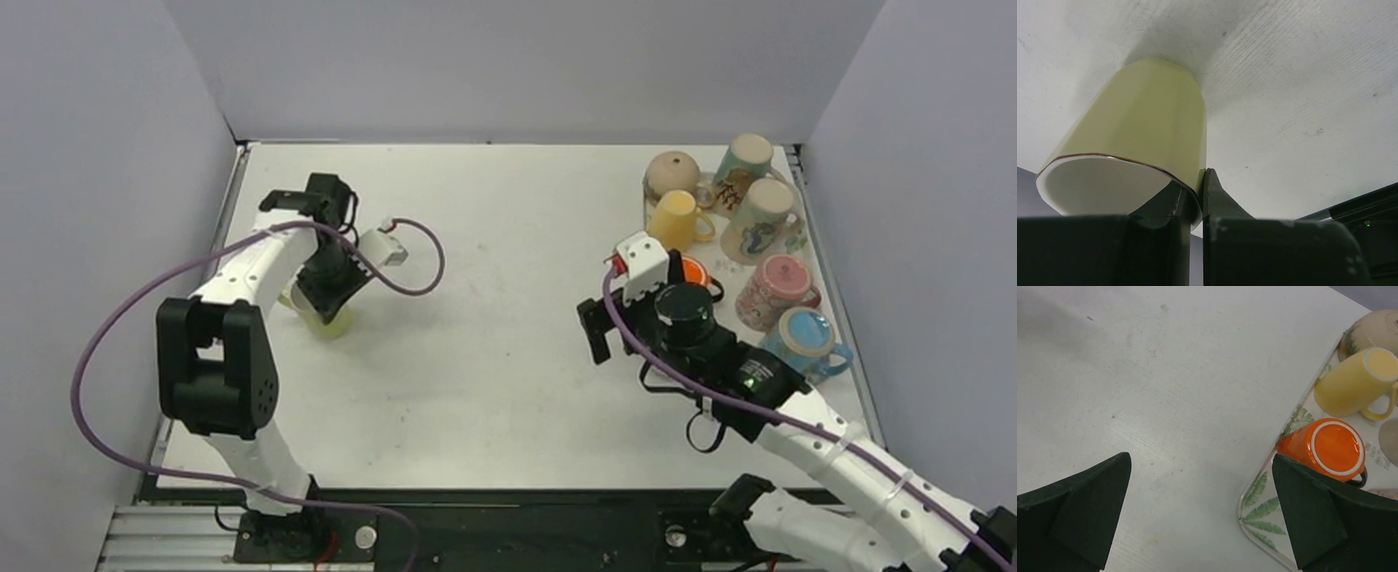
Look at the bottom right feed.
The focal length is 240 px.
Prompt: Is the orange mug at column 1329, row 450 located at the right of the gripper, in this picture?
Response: Yep.

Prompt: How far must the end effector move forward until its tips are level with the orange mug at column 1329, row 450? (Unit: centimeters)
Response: 8.4

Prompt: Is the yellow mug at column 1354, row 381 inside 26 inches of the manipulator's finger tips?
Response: Yep.

